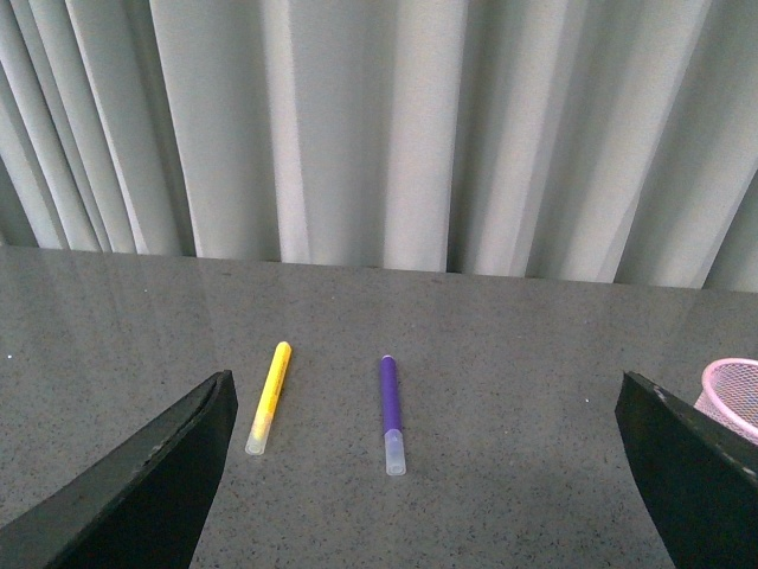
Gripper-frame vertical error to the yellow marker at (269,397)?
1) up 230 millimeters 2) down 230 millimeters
2
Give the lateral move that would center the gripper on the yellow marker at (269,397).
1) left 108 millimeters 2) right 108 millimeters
1
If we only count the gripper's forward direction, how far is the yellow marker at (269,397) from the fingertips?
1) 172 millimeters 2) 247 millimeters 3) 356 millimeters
2
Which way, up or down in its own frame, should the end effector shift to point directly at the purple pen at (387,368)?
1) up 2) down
2
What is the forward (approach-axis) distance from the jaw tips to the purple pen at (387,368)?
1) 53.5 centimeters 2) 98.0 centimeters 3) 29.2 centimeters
3
